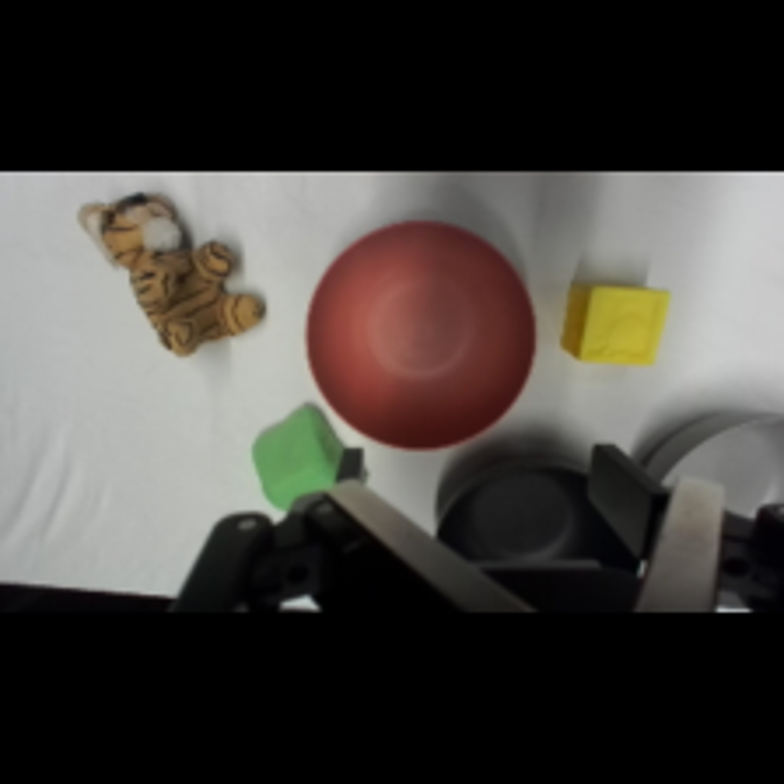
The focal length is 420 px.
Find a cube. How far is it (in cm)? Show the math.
Pixel: (617, 323)
Edges: (612, 360), (618, 283)
Size in pixels = sqrt((618 - 612)^2 + (360 - 283)^2) = 77 px
Physical size: about 5.7 cm
Depth = focal length * physical size / size in pixels = 420 * 5.7 / 77 = 31.1 cm
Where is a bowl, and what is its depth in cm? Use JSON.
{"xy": [421, 334], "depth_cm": 37.3}
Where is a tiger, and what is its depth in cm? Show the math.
Pixel: (173, 271)
Edges: (133, 290), (206, 241)
Size in pixels = sqrt((206 - 133)^2 + (290 - 241)^2) = 88 px
Physical size: about 7.0 cm
Depth = focal length * physical size / size in pixels = 420 * 7.0 / 88 = 33.4 cm
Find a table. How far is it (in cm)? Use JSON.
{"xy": [106, 456], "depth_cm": 44.4}
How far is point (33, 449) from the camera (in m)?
0.45
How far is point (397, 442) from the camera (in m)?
0.36
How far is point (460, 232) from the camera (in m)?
0.30
